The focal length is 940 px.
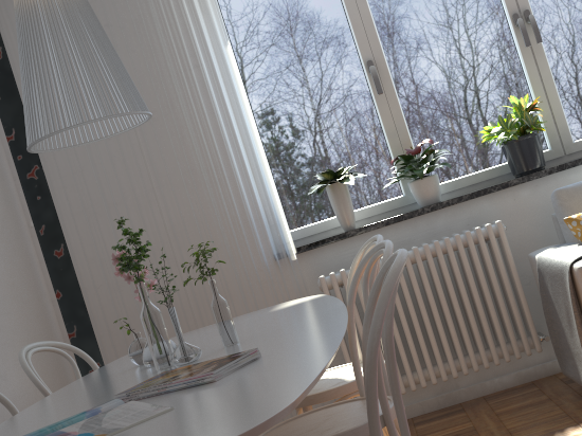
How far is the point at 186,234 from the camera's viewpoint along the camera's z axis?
14.6ft

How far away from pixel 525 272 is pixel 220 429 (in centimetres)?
327

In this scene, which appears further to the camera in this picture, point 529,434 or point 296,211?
point 296,211

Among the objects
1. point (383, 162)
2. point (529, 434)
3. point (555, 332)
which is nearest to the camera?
point (529, 434)

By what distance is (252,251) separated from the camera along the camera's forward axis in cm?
442

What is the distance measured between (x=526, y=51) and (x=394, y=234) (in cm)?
114

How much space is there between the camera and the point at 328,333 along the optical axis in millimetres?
2117

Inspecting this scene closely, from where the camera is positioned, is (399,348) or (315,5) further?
(315,5)

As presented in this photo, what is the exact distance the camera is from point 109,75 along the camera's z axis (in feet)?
6.84

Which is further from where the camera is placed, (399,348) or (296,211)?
(296,211)

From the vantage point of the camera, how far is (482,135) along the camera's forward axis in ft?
15.4

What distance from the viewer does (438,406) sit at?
175 inches

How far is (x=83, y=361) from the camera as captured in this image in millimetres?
4569

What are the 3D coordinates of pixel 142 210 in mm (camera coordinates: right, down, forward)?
(-702, -38, 4445)

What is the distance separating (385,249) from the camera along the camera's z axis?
2.40 meters

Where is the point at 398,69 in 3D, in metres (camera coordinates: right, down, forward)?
(0.54, -0.75, 4.71)

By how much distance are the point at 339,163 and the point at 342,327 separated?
8.64ft

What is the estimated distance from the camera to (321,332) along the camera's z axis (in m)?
2.18

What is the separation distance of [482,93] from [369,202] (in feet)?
2.57

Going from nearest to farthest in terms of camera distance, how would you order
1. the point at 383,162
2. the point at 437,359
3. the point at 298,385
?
the point at 298,385 → the point at 437,359 → the point at 383,162

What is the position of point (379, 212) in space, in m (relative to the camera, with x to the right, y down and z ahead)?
(0.44, -0.03, 4.68)

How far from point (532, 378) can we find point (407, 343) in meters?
0.66

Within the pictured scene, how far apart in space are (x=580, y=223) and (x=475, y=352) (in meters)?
0.85
